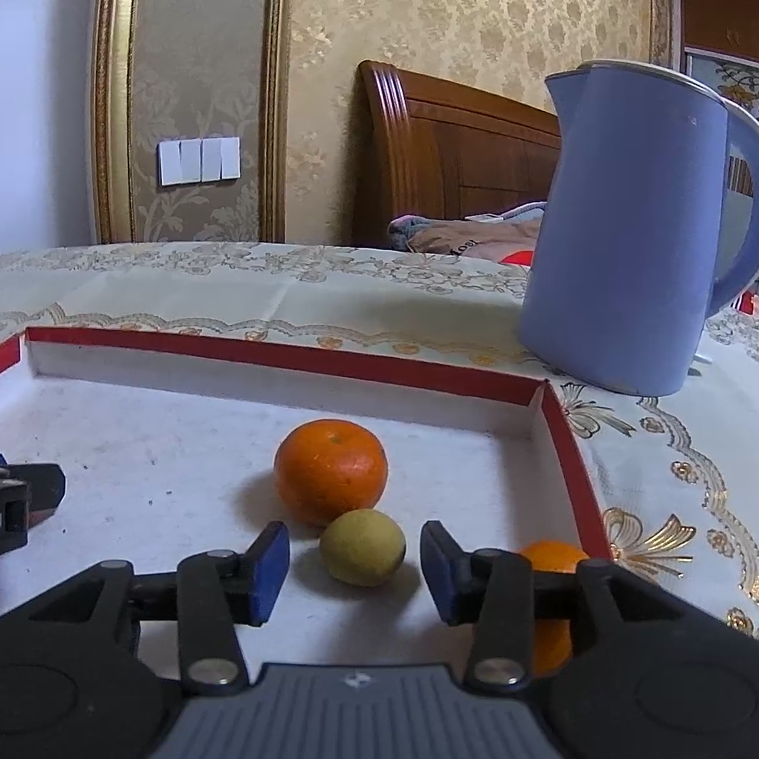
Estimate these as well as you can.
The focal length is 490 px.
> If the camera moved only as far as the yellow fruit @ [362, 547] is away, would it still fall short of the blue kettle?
Yes.
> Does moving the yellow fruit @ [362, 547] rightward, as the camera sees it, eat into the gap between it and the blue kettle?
Yes.
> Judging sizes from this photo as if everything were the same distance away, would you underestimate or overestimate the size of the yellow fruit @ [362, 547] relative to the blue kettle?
Overestimate.
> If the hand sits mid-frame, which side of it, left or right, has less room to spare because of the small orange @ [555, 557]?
Right.
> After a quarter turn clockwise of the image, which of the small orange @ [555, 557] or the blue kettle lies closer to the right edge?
The blue kettle.
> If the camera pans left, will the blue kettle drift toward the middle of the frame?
No.
